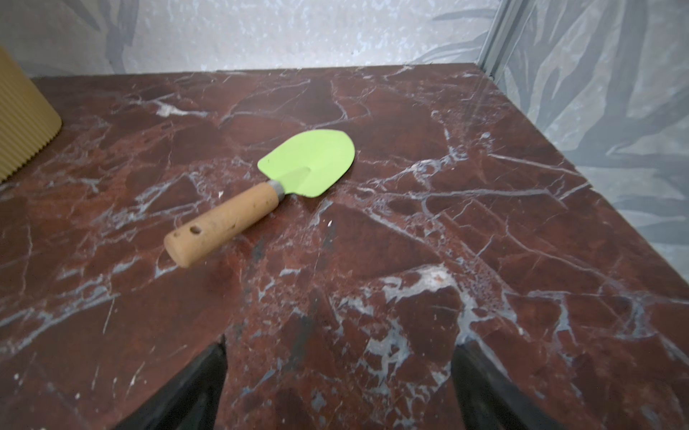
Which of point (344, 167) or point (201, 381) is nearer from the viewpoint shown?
point (201, 381)

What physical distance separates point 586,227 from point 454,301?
0.14 m

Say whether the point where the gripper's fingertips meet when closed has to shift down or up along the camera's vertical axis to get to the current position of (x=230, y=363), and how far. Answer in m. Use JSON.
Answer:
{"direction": "down", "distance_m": 0.029}

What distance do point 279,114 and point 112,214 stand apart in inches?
7.49

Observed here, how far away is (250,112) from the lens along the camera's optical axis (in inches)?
11.70

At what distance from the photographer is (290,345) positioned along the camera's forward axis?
0.15 metres

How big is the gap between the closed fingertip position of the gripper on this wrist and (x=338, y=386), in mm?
55

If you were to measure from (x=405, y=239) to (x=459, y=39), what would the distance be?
383 millimetres

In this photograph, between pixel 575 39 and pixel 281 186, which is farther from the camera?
pixel 575 39

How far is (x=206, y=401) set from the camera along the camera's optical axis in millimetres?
81

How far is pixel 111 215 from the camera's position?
0.669 ft

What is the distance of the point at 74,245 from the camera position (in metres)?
0.19

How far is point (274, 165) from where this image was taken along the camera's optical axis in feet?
0.75

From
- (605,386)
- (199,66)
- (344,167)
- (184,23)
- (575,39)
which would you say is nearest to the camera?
(605,386)

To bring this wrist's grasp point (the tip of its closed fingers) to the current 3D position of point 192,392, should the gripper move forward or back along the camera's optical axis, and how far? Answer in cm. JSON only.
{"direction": "back", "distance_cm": 2.1}

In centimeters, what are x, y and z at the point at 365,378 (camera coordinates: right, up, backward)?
(1.7, -8.5, -13.6)

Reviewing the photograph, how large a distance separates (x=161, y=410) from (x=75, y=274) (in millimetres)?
178

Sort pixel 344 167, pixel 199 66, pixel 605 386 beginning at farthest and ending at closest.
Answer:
pixel 199 66, pixel 344 167, pixel 605 386

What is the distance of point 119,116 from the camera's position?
0.955ft

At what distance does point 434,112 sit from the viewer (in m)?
0.30

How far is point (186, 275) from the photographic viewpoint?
17.2 cm

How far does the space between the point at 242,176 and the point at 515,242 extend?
0.24 metres

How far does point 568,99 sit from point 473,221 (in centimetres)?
24.8

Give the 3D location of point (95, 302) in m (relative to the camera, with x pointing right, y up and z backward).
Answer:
(-0.159, -0.053, -0.161)

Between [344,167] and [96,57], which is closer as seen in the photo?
[344,167]

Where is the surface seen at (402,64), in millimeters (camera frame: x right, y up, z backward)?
(104, 223, -378)

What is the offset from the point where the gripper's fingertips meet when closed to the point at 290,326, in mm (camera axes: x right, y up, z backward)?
(-27, -14, -58)
